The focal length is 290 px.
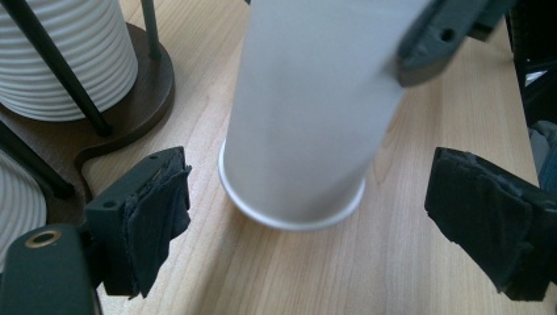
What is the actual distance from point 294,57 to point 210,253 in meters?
0.112

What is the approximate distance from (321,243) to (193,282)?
0.235 feet

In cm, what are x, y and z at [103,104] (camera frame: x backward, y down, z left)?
(-16.0, -3.0, 9.9)

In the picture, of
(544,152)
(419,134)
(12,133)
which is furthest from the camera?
(544,152)

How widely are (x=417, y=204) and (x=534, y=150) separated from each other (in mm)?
180

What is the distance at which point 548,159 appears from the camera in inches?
10.10

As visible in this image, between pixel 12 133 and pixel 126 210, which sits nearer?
pixel 126 210

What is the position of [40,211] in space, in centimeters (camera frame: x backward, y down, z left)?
(-12.9, 2.5, 10.8)

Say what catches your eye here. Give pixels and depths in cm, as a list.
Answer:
- cup (309,110): 9.1 cm

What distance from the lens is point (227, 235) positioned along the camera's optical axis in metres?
0.156

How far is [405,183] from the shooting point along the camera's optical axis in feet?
0.640

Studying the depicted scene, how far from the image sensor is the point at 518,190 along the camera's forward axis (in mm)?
63

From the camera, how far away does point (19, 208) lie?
0.114m

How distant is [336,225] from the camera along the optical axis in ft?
0.562

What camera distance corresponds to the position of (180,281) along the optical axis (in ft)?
0.462

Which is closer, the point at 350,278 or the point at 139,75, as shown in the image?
the point at 350,278

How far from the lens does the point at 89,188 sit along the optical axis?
15.4 cm

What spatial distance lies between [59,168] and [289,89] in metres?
0.131
